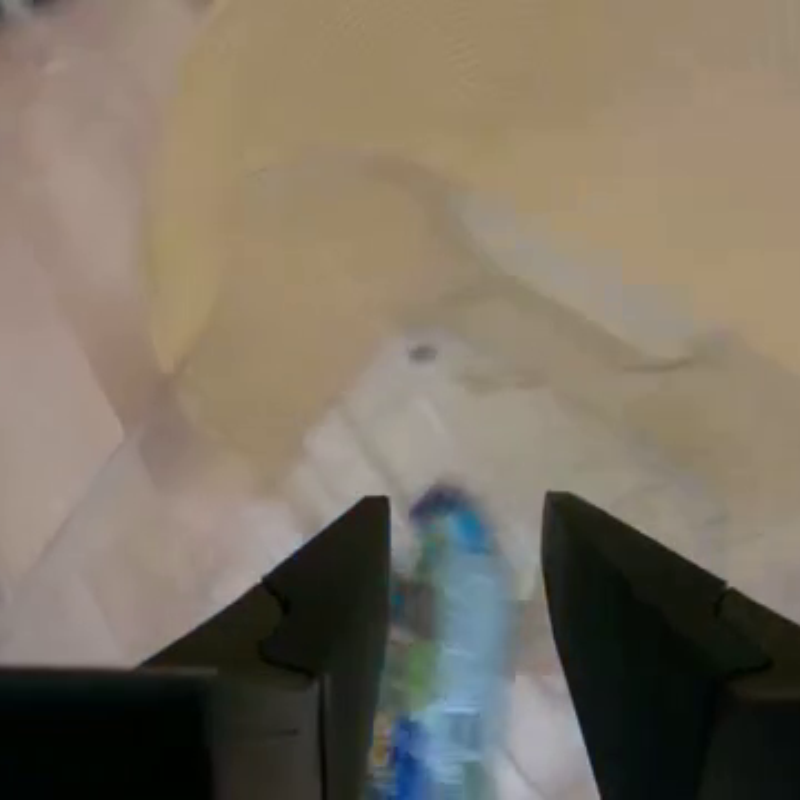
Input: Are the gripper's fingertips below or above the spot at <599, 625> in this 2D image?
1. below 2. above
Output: 2. above
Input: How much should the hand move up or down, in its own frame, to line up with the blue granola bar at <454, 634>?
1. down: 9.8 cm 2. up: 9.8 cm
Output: 1. down: 9.8 cm
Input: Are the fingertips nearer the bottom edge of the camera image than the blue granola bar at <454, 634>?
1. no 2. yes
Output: 1. no
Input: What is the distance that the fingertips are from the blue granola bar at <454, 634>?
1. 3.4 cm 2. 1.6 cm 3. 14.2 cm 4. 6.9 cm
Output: 3. 14.2 cm
